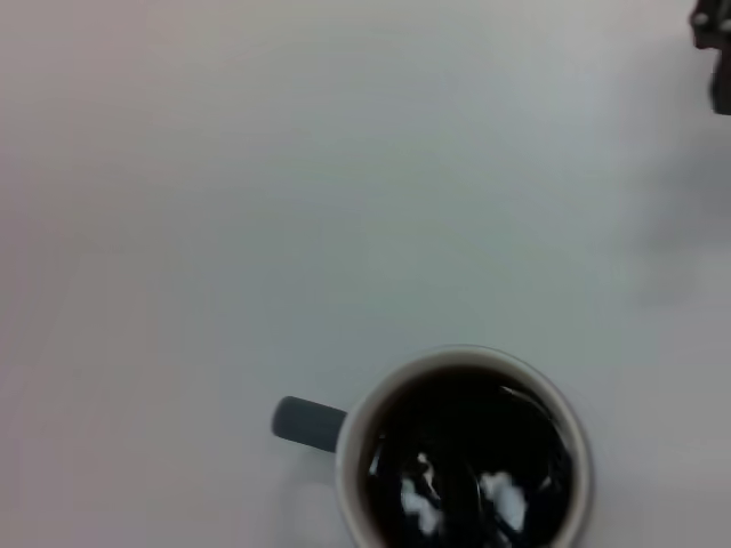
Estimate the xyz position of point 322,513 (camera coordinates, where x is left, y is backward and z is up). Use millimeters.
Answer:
(16, -315, -107)

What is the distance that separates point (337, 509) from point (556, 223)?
16.6cm

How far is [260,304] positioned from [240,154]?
8.8 cm

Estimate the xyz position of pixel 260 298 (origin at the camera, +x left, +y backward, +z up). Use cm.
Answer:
(4.9, -35.4, -1.1)

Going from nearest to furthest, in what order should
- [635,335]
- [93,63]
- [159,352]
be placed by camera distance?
[635,335], [159,352], [93,63]

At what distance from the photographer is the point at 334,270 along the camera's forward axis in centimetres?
34.9

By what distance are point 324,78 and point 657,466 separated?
0.25 m

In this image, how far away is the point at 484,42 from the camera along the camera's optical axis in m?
0.37

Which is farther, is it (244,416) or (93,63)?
(93,63)

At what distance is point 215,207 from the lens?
14.83 inches

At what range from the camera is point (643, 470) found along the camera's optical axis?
28.8 cm

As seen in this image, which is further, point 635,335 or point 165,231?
point 165,231

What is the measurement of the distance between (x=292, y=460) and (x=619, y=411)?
0.15m

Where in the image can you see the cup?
(355, 451)

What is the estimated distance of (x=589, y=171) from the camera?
1.088 feet

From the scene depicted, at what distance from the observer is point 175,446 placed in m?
0.34

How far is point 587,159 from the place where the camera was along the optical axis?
33.4 cm

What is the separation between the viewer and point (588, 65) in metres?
0.35
